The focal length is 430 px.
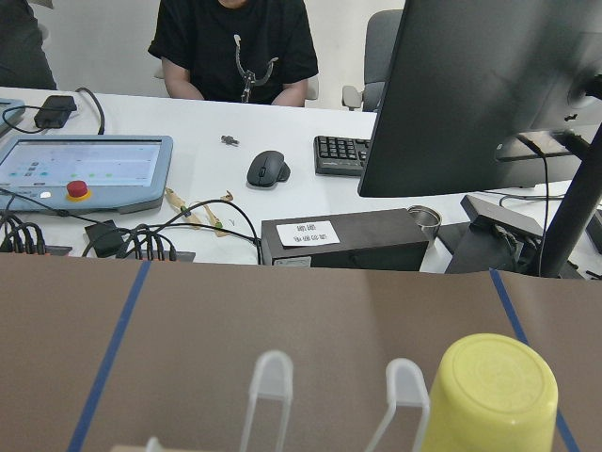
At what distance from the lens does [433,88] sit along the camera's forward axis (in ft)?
1.550

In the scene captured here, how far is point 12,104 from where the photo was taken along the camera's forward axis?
2.980 feet

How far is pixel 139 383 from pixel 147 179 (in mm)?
443

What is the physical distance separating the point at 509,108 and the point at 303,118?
1.955ft

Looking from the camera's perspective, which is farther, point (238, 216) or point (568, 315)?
point (238, 216)

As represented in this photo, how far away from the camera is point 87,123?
3.084 feet

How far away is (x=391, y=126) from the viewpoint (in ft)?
1.625

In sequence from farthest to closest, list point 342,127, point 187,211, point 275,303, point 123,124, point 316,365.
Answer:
point 342,127
point 123,124
point 187,211
point 275,303
point 316,365

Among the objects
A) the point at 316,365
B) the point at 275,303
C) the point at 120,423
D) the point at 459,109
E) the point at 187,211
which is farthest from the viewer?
the point at 187,211

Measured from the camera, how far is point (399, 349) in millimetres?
420

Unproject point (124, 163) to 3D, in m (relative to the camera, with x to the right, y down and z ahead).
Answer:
(-0.316, -0.109, 0.773)

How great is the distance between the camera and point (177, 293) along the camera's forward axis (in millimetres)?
453

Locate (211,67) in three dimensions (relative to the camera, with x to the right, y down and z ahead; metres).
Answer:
(-0.294, -0.507, 1.404)

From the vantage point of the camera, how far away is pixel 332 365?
400 millimetres

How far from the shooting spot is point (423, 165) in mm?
545

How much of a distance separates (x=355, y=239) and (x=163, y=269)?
0.260 m

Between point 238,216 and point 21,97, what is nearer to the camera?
point 238,216

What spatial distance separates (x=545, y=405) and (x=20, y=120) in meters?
1.044

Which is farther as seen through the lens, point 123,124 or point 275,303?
point 123,124

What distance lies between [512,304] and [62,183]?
0.687 meters

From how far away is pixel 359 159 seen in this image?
882 millimetres

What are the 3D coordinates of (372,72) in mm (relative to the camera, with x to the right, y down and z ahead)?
(263, -562, 1613)

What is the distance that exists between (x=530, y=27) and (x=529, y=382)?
15.38 inches
